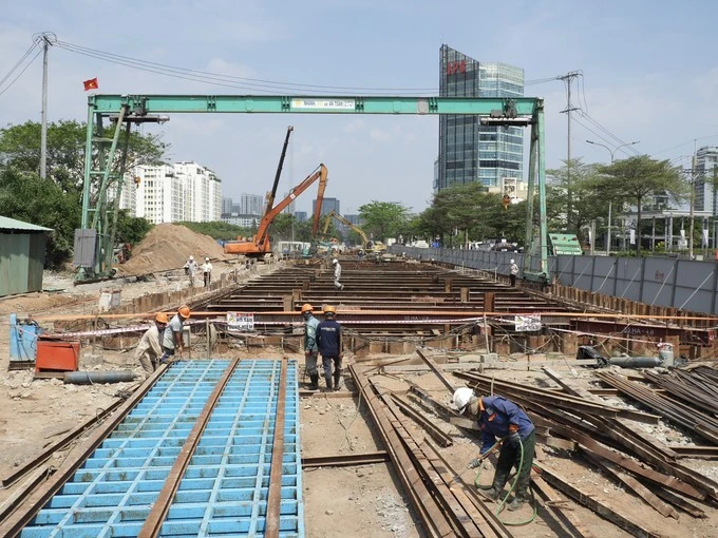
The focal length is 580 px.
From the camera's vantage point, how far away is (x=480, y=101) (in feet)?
87.1

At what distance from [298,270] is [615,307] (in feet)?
63.5

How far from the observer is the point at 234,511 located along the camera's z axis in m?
5.06

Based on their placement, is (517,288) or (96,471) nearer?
(96,471)

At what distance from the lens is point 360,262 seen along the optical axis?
45719 mm

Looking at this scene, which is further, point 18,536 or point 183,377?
point 183,377

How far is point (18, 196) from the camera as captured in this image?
30.8m

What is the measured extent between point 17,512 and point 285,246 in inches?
2885

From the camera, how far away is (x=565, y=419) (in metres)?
7.36

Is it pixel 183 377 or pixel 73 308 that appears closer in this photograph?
pixel 183 377

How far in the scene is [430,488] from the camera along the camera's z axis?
566 centimetres

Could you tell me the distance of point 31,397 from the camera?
29.7ft

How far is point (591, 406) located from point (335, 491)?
11.6 ft

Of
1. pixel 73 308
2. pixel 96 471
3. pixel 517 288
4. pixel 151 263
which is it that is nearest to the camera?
pixel 96 471

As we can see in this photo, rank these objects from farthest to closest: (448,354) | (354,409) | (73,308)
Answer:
1. (73,308)
2. (448,354)
3. (354,409)

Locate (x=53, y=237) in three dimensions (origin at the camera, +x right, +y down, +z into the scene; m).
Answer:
(-16.51, -1.68, 31.28)

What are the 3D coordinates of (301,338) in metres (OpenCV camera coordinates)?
(-1.35, 1.63, 13.62)

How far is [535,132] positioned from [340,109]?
917cm

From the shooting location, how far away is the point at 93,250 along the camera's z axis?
24.3 meters

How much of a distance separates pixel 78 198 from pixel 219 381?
28.6 meters

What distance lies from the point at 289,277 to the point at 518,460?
72.3 feet

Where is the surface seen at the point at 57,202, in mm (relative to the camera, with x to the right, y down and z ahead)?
(-16351, -3637, 31406)

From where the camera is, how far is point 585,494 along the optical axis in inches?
218
